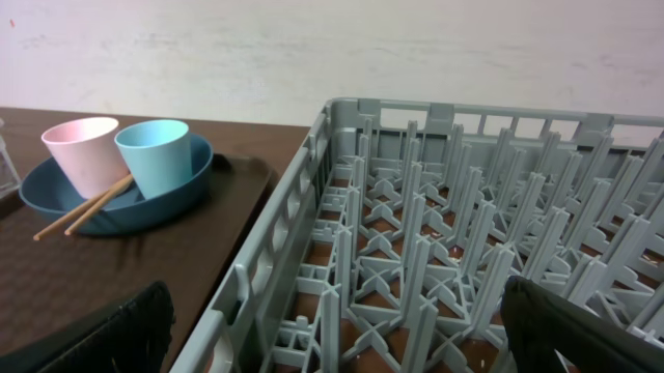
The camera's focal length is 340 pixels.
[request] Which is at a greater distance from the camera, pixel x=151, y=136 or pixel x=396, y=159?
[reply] pixel x=396, y=159
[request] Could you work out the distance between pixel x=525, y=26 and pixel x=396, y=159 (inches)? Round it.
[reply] approximately 11in
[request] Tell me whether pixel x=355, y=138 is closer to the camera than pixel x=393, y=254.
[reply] no
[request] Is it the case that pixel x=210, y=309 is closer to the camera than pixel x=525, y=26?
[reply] yes
